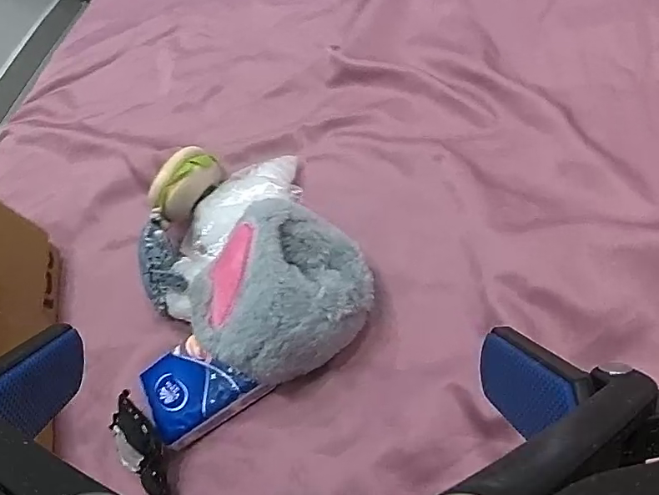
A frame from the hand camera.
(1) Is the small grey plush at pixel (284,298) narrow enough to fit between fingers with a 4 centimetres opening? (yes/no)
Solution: no
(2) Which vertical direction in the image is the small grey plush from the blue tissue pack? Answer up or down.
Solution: up
